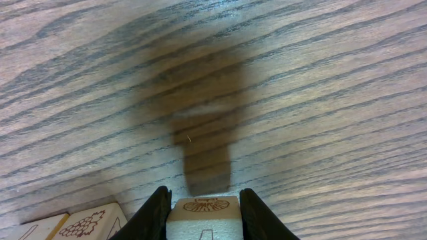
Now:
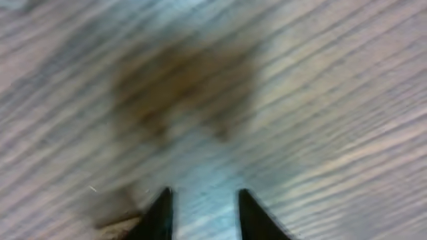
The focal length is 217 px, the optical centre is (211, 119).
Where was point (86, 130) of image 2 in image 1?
[209, 76]
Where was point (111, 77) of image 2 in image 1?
[255, 28]
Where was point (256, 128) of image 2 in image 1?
[363, 117]
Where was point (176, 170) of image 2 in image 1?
[275, 140]
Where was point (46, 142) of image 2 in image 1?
[165, 77]
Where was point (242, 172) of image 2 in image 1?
[333, 158]
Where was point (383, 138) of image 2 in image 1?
out of view
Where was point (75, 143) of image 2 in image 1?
[192, 86]
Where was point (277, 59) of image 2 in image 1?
[410, 54]
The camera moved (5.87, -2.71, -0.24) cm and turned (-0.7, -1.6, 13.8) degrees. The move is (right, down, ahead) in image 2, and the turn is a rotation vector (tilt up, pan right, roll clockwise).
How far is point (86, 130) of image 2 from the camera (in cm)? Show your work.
Same point in image 1: (209, 76)
Lens distortion: small
Corrected for the turn = (209, 76) rotated by (0.7, 1.6, -13.8) degrees = (204, 74)
Disparity in x = 204 - 86 = 118 px
Pixels from centre = 204 - 211 = -7 px
Depth = (focal length × move right - pixels from centre × move ahead) / disparity = (217 × 5.87 - (-7) × (-0.24)) / 118 = (1273.79 - 1.68) / 118 = 1272.11 / 118 = 10.8 cm
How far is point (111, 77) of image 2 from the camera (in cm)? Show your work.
Same point in image 1: (255, 28)
Lens distortion: small
Corrected for the turn = (255, 28) rotated by (0.7, 1.6, -13.8) degrees = (238, 16)
Disparity in x = 238 - 111 = 127 px
Pixels from centre = 238 - 211 = 27 px
Depth = (focal length × move right - pixels from centre × move ahead) / disparity = (217 × 5.87 - 27 × (-0.24)) / 127 = (1273.79 - (-6.48)) / 127 = 1280.27 / 127 = 10.1 cm
